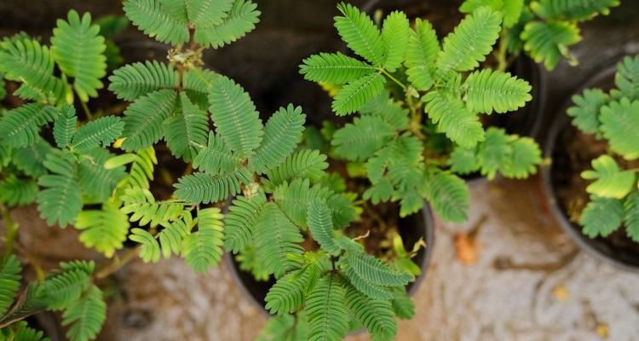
In the actual world, the green leaf @ (x=80, y=53) is how far from the black plastic pot @ (x=406, y=234) in centimeters? Format: JSON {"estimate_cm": 21.9}
Can you tell how far the pot rim @ (x=410, y=291) is from the camera in centimeters? Format: JSON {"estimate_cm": 49.7}
Find the depth of the green leaf @ (x=80, y=53). Use centimeters. Format: JSON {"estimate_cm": 43.6}
Depth to the black plastic pot @ (x=406, y=234), please. Use centimeters. Format: JSON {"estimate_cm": 51.2}
